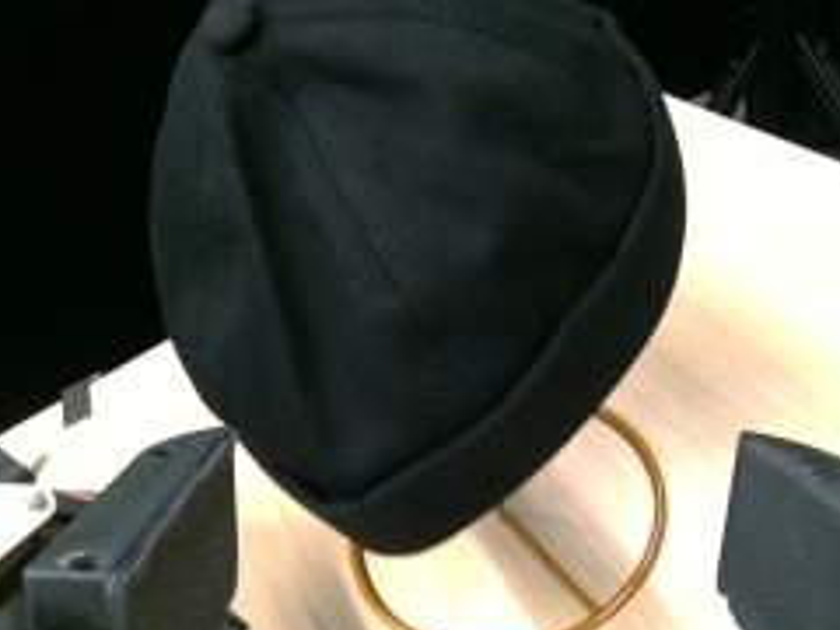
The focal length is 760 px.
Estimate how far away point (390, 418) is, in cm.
19.8
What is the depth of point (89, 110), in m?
1.032
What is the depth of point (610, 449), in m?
0.386
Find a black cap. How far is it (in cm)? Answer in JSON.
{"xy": [418, 176], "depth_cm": 18.3}
